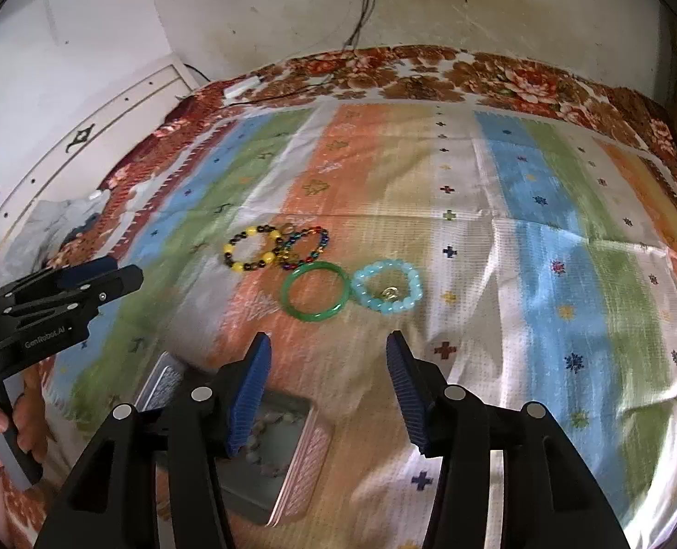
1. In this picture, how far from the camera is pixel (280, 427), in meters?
That's 0.209 meters.
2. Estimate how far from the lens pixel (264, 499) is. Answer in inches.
Estimated at 6.7 inches.
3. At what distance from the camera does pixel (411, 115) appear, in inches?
Maybe 20.6 inches.
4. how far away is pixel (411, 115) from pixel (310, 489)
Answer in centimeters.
Best guess: 63.8 centimeters.
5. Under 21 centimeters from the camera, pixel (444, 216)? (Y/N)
N
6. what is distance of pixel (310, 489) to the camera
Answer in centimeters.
Depth: 16.0 centimeters.
